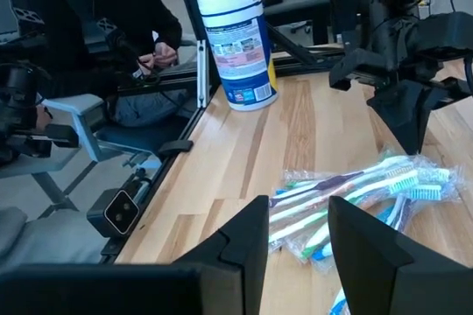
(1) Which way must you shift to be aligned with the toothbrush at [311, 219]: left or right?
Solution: right
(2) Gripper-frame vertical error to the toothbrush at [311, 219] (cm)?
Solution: down: 11.0
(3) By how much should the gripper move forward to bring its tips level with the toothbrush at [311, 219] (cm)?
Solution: 16.5
